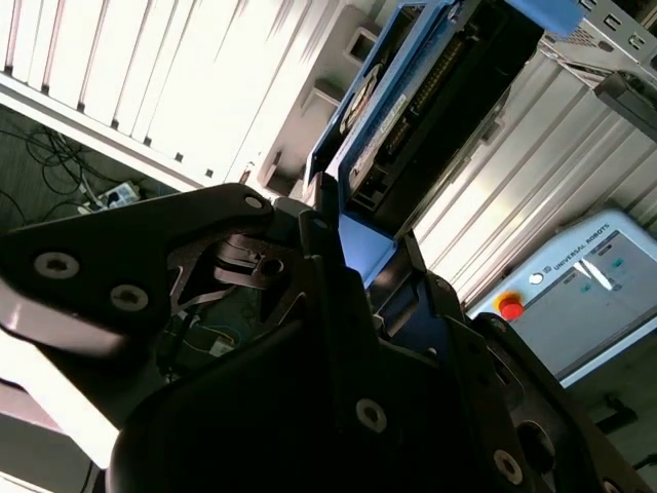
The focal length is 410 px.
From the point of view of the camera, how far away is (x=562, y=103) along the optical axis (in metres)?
0.451

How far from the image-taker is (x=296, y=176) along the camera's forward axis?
49.1 centimetres

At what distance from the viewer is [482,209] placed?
51.9 cm

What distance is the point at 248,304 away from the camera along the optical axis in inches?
65.31

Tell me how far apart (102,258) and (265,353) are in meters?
0.034

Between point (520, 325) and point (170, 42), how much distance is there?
56.5 centimetres

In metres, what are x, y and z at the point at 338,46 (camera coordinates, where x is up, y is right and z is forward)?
(0.205, 0.012, 0.419)

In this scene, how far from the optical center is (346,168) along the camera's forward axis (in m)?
0.160

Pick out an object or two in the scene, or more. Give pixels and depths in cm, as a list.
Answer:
- disk (431, 92): 12.9 cm
- teach pendant (575, 289): 53.9 cm

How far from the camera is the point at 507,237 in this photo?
0.539 metres

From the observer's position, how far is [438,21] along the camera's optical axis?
0.429 feet

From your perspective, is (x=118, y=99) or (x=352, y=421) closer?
(x=352, y=421)

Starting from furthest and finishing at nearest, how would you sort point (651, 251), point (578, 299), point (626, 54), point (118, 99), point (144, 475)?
1. point (578, 299)
2. point (651, 251)
3. point (118, 99)
4. point (626, 54)
5. point (144, 475)

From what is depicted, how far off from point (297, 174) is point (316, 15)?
0.170 meters

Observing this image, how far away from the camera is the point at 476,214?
52.2 cm

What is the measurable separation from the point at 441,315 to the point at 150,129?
0.464 metres

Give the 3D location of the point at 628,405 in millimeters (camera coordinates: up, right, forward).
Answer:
(-770, 1445, 1923)

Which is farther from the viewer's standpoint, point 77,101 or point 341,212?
point 77,101
